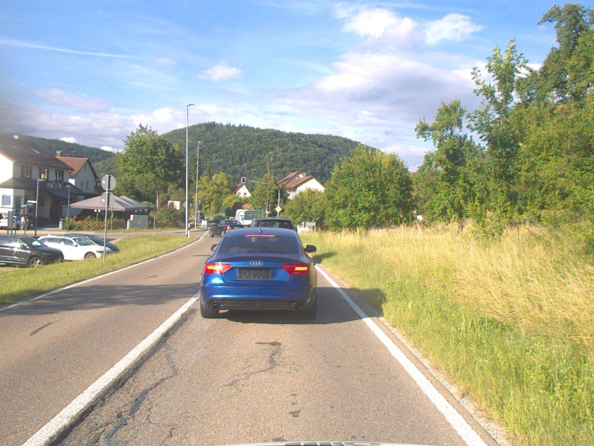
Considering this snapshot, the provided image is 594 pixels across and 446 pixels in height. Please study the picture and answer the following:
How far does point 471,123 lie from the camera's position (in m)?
20.1

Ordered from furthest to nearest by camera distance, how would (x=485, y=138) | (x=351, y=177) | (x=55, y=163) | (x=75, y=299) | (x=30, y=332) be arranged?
(x=55, y=163) > (x=351, y=177) > (x=485, y=138) > (x=75, y=299) > (x=30, y=332)

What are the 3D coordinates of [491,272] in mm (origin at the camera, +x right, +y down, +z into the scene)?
(3676, 892, 11293)

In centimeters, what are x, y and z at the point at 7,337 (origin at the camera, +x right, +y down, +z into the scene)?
(-374, 141, 778)

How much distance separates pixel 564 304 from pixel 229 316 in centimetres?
467

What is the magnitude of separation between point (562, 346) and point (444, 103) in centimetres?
3146

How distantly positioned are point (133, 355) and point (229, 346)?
1.22m

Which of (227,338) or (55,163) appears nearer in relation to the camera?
(227,338)

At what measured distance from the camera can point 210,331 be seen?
334 inches

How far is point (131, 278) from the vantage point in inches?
612

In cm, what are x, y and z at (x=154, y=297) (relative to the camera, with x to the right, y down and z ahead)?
(-277, 139, 1168)

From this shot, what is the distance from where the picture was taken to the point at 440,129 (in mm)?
36827

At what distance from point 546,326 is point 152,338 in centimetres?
515

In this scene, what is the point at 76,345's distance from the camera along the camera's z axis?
7.23 m

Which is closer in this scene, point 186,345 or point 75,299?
point 186,345

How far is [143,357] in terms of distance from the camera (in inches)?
268

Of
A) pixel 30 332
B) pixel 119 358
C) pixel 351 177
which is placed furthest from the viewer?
pixel 351 177

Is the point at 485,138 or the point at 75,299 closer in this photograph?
the point at 75,299

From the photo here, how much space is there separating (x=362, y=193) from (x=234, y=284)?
33839 millimetres

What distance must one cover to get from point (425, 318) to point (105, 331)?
460 centimetres

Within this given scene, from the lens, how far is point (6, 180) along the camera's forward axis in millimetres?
66667

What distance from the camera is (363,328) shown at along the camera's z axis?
8658 mm

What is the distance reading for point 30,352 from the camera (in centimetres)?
679
